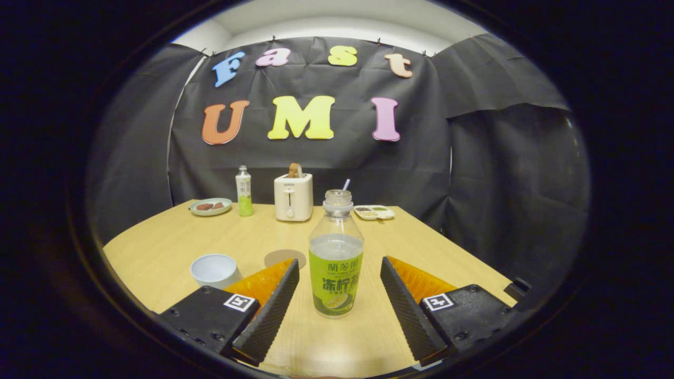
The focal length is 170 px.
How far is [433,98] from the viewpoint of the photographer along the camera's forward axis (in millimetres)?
783

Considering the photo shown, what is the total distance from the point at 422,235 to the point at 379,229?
0.15 metres

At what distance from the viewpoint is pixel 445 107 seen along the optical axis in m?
0.78

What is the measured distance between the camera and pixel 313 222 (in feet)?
1.98

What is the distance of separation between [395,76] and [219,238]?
1262 mm

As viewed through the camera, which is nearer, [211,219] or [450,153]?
[211,219]

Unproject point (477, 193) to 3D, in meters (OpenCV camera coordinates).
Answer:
(0.696, 0.001, 0.665)

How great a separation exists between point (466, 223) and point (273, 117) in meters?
1.23

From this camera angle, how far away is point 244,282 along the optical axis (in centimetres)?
8.8

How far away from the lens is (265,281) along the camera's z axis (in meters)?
0.10

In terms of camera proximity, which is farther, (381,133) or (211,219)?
(381,133)

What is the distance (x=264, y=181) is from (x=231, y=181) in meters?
0.20

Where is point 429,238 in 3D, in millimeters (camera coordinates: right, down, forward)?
(279, 164, 472)

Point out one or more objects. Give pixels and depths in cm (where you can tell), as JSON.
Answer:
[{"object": "wooden table", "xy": [168, 242]}, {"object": "round tan coaster", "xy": [283, 256]}, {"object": "small divided dish", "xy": [374, 211], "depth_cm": 68.1}, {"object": "clear bottle", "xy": [336, 258]}, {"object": "pale green plate", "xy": [210, 206], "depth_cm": 58.8}, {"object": "white cup", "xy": [214, 270]}]

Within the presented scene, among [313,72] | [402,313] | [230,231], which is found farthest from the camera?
[313,72]

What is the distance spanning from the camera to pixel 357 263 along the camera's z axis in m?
0.15

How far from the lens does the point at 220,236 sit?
1.254 ft

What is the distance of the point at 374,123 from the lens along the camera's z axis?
823 millimetres
